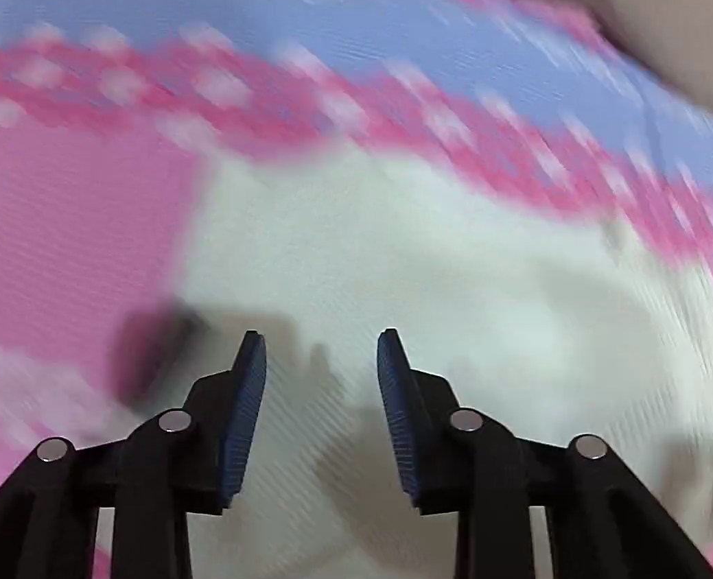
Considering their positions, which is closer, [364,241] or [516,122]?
[364,241]

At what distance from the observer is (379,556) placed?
0.185 meters

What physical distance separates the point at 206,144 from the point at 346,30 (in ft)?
0.637

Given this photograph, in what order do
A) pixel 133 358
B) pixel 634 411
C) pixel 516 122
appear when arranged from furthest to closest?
pixel 516 122 > pixel 634 411 > pixel 133 358

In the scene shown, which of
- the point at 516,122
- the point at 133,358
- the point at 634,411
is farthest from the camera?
the point at 516,122

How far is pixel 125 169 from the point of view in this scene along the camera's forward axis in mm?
241

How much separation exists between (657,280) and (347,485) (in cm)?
28.6

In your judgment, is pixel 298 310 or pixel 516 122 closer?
pixel 298 310

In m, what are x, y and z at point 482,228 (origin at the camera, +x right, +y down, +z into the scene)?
(0.084, -0.039, 0.272)

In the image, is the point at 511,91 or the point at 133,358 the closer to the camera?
the point at 133,358

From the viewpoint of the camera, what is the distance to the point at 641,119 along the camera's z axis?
15.83 inches

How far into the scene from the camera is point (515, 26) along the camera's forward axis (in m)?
0.398

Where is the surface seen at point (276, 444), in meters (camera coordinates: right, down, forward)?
(-0.038, 0.078, 0.198)

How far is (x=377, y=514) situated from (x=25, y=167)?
1.042 feet

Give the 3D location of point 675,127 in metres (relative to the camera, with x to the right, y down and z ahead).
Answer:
(0.438, -0.195, 0.417)

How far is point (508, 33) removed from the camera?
382 millimetres

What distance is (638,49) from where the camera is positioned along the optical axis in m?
0.448

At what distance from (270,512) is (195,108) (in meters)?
0.270

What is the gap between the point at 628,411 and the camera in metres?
0.235

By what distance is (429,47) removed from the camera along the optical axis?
361 mm

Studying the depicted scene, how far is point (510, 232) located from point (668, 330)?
163mm

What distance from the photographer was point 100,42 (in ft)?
0.917

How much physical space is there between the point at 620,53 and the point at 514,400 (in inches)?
21.81
